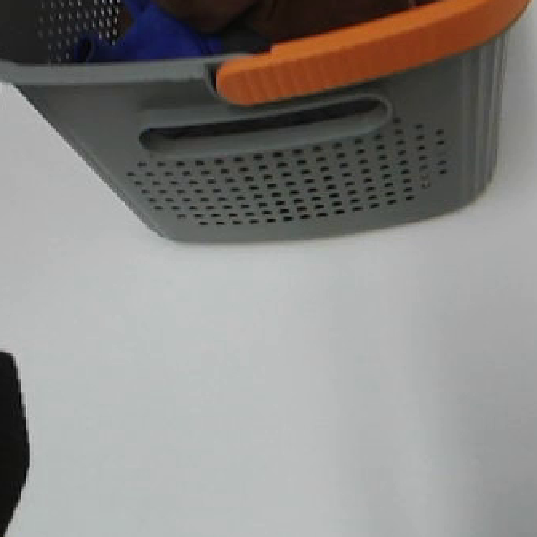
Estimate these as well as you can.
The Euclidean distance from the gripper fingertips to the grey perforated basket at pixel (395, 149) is 28.9 cm.
